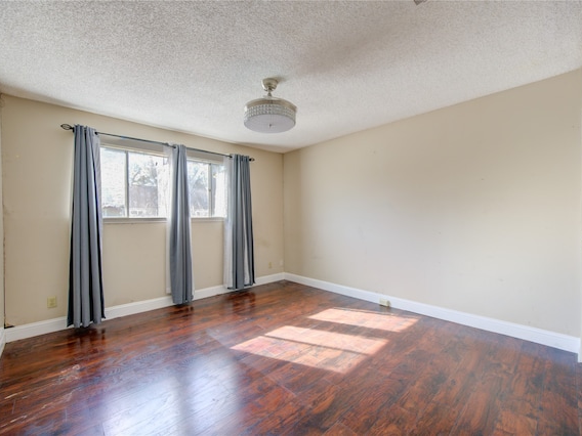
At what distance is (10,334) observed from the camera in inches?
100

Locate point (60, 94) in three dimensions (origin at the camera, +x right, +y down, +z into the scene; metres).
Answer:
(-2.26, -1.21, 2.58)

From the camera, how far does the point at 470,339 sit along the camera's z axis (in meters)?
2.63

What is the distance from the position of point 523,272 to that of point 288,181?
139 inches

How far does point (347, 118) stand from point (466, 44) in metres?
1.54

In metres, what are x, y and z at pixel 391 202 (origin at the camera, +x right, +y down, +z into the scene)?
(1.33, -0.21, 3.57)

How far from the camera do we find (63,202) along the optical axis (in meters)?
2.85

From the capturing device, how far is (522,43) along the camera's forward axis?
195 centimetres

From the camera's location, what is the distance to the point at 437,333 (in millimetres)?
2762

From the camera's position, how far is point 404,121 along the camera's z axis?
11.3 feet

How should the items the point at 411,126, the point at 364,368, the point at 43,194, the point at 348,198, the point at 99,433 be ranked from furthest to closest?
the point at 348,198
the point at 411,126
the point at 43,194
the point at 364,368
the point at 99,433

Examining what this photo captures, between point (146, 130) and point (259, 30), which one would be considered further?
point (146, 130)

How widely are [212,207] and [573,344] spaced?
4.29m

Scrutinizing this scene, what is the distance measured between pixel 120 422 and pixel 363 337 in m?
2.06

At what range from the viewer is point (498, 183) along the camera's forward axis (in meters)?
2.74

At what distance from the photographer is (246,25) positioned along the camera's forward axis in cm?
170

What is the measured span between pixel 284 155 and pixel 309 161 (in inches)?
26.6

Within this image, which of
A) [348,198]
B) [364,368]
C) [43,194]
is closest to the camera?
[364,368]

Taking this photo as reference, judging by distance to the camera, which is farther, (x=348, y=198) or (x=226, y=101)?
(x=348, y=198)

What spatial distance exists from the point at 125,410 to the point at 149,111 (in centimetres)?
284

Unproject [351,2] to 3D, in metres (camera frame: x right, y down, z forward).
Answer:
(0.35, -1.22, 1.53)

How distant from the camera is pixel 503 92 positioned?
8.80 feet
